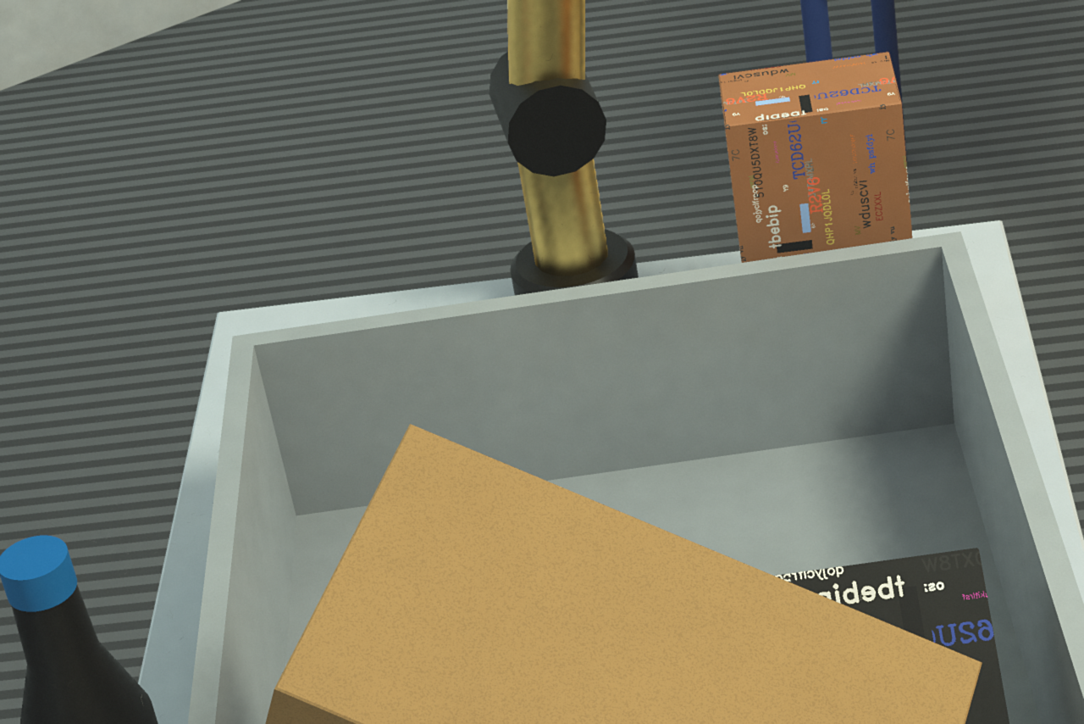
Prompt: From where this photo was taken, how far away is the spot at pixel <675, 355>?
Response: ~1.44m

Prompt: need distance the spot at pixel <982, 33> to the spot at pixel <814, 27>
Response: ~0.83m

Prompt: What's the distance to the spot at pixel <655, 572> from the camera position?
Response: ~1.08m

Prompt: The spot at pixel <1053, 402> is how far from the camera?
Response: ~2.82m

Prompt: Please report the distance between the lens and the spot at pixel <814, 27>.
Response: ~2.76m

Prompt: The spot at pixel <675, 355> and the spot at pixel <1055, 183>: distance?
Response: ~1.84m

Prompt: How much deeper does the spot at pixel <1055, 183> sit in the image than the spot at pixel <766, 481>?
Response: ~1.73m

